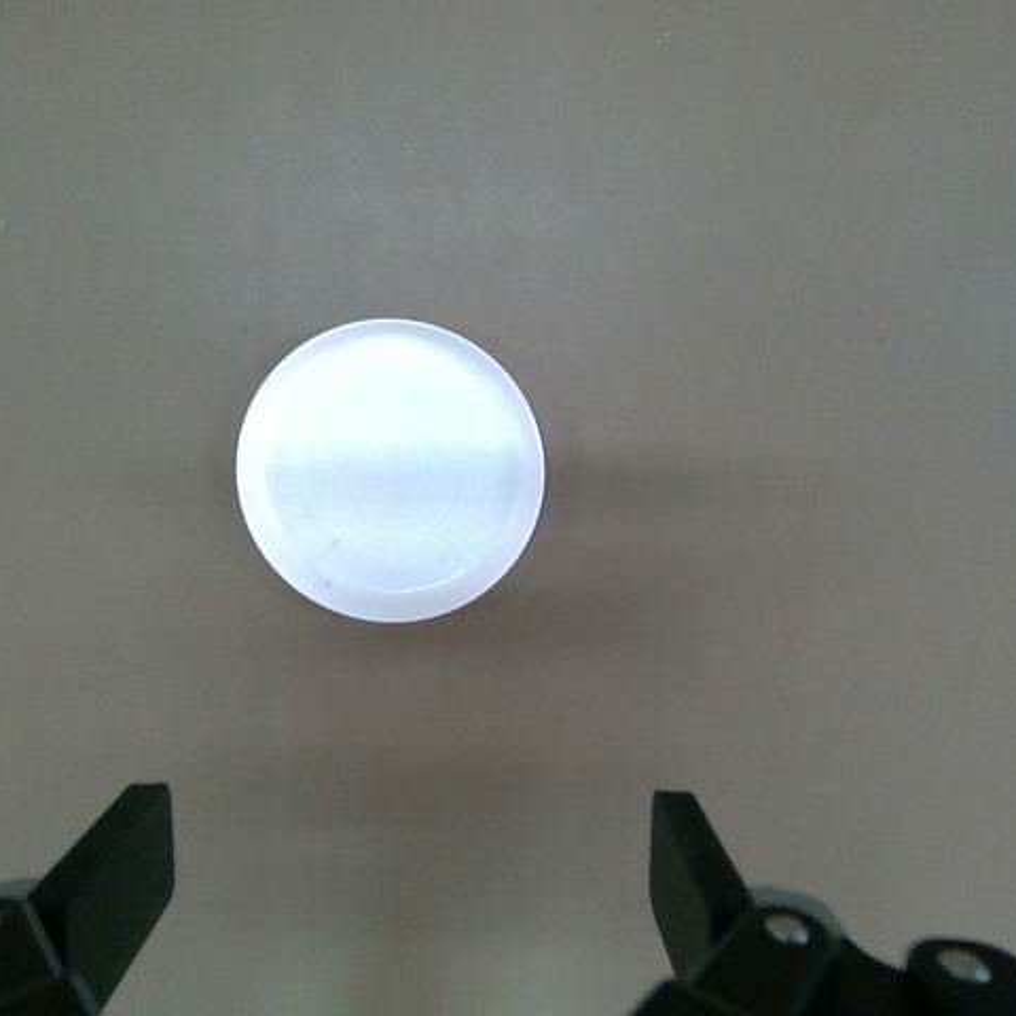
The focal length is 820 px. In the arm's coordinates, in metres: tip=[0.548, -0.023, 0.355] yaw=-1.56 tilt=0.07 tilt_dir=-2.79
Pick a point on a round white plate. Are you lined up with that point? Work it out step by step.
Round white plate: at (390, 449)
Spot straight below the gripper: (436, 504)
Gap right in the picture: about -0.027 m
Gap up in the picture: about 0.034 m
Picture right, in the arm's axes = (cos(yaw), sin(yaw)) = (cos(-1.56), sin(-1.56)) = (0.011, -1.000)
Picture up, in the arm's axes = (-sin(yaw), cos(yaw)) = (1.000, 0.011)
Move = gap right * picture right + gap up * picture up = -0.027 * (0.011, -1.000) + 0.034 * (1.000, 0.011) = (0.034, 0.027) m
Target = tip + move = (0.548, -0.023) + (0.034, 0.027) = (0.582, 0.004) m
Distance to move = sqrt(0.034^2 + 0.027^2) = 0.043 m
Lined up (within 0.02 m)? 0.043 >= 0.02, so no
